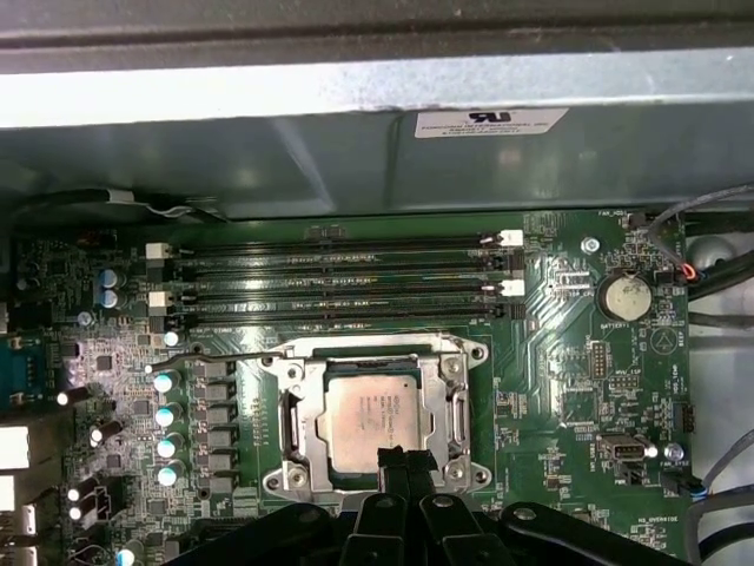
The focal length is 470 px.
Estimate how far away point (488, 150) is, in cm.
12.0
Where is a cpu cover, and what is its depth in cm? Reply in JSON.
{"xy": [296, 415], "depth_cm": 20.4}
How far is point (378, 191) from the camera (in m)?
0.16
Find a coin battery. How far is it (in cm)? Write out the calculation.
Pixel: (623, 296)
Opposite edges: (596, 292), (652, 301)
Size in pixels = √((652 − 596)² + (301 − 292)²) = 57 px
Physical size ≈ 2.4 cm
Depth = focal length × physical size ÷ size in pixels = 470 × 2.4 ÷ 57 = 19.8 cm
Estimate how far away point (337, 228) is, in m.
0.21
